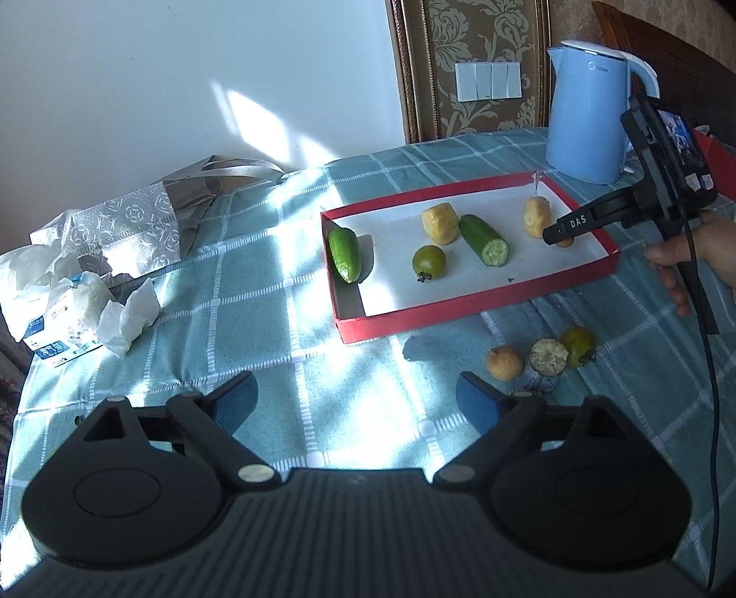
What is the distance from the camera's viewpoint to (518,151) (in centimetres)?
53.7

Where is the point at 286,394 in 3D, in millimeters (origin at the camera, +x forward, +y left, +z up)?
(282, 60, -89)

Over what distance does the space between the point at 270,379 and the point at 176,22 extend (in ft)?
2.29

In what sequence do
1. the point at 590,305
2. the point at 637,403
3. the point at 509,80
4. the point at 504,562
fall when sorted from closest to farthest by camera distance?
1. the point at 504,562
2. the point at 637,403
3. the point at 590,305
4. the point at 509,80

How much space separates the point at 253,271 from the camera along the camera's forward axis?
1.350ft

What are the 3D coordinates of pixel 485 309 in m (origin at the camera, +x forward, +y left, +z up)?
(0.306, -0.121, -0.017)

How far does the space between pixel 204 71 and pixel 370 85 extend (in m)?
0.36

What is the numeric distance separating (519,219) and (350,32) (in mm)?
520

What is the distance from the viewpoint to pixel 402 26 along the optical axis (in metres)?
0.49

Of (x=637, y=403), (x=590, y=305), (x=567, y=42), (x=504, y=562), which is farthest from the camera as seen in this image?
(x=567, y=42)

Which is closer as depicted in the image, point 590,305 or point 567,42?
point 590,305

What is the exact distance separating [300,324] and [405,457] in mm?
167

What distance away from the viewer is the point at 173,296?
1.320 feet

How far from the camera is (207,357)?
32.4cm

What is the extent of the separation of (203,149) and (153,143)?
122mm

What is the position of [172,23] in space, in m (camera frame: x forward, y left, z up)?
(0.453, 0.369, 0.538)

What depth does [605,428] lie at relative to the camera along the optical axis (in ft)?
0.22

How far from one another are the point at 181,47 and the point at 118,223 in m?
0.41

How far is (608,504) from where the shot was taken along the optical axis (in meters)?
0.04

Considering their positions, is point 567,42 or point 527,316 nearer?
point 527,316

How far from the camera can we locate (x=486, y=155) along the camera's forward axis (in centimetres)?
54.6

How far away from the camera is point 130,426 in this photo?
2.83 inches
